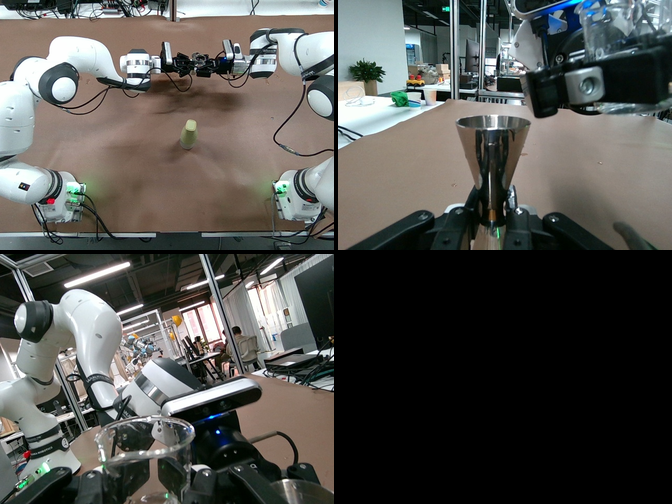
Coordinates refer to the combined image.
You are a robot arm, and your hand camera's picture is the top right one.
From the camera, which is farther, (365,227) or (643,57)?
(365,227)

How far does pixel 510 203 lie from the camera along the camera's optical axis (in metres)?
0.132

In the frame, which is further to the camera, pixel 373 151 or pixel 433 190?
pixel 373 151

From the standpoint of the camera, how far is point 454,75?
1.203 metres

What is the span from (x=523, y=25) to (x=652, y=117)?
1.169m

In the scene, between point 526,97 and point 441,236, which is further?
point 526,97

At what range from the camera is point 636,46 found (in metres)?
0.136

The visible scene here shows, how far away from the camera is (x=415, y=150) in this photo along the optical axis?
0.538 m

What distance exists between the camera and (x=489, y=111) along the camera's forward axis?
1036mm

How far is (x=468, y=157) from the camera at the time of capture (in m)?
0.121

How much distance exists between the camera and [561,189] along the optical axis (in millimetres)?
404

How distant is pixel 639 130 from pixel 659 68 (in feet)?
2.826

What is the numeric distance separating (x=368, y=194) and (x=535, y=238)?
1.187 ft

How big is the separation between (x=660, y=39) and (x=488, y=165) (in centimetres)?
13.7

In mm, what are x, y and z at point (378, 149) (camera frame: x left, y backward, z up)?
(338, -532, -58)

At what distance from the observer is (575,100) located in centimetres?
15.6

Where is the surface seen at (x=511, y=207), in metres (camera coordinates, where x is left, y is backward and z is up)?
(-0.003, -0.127, -0.051)
